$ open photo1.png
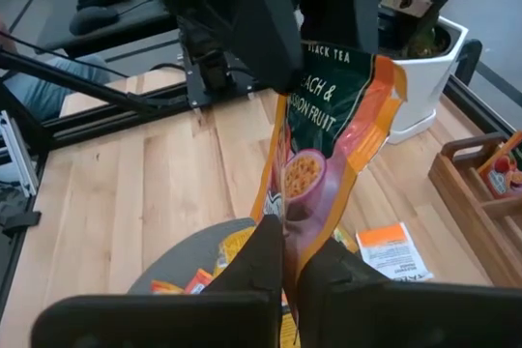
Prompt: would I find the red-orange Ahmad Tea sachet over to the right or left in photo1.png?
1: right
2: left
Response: 1

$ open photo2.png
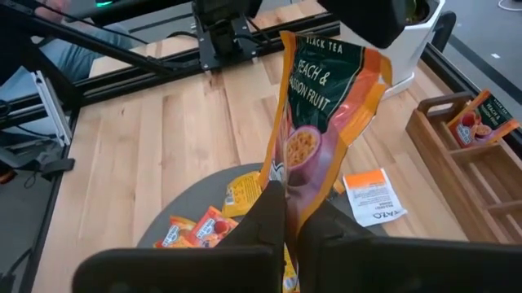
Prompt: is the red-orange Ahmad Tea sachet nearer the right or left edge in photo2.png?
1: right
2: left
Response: 1

